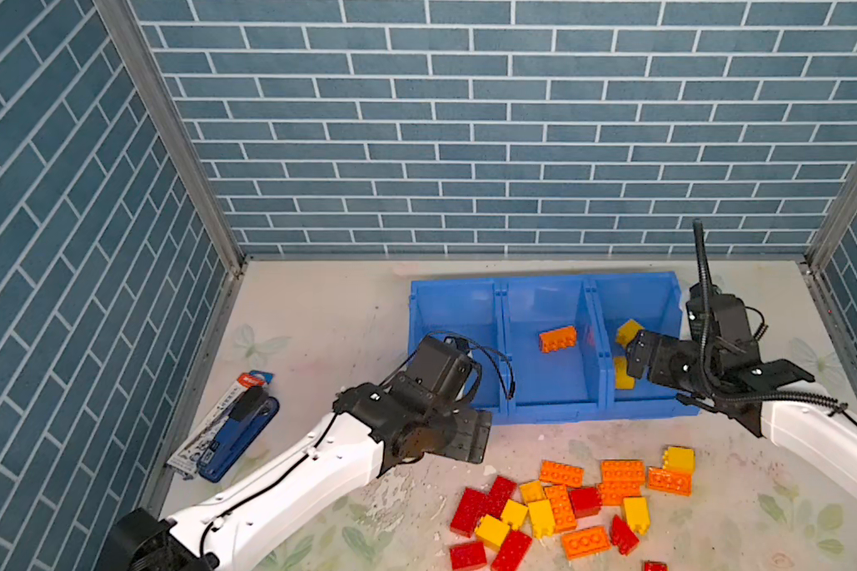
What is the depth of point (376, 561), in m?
0.865
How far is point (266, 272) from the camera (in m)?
1.238
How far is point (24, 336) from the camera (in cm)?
72.1
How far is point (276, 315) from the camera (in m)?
1.157
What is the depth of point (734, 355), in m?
0.691
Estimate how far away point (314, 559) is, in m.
0.866
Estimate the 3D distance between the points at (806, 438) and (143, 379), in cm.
93.6
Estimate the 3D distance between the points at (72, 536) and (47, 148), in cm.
50.1
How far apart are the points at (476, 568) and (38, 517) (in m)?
0.549
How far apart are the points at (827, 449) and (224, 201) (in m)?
1.094
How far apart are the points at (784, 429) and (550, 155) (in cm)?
65.5
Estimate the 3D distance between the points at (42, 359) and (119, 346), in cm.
15.5
